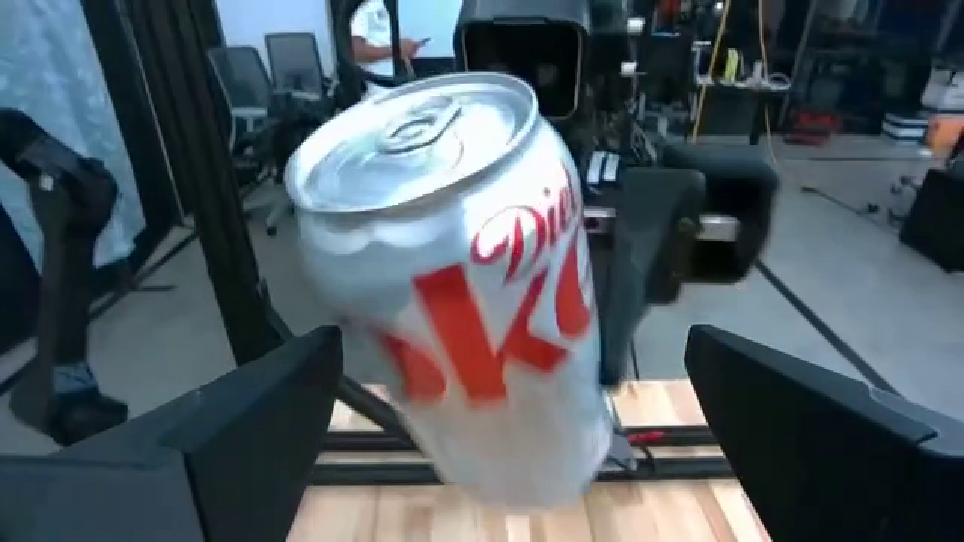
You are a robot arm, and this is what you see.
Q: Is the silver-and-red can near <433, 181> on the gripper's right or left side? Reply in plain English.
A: To center on the silver-and-red can near <433, 181>, the arm must translate left.
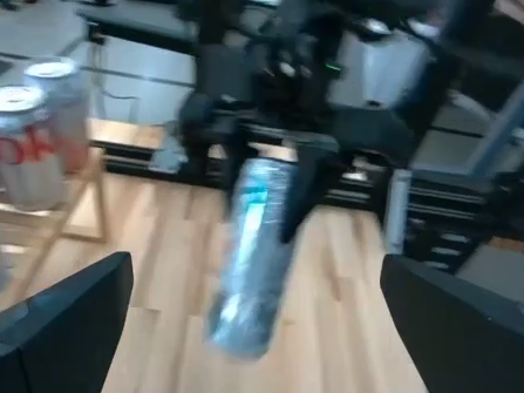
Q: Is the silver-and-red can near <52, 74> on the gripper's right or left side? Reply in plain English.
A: To center on the silver-and-red can near <52, 74>, the arm must translate left.
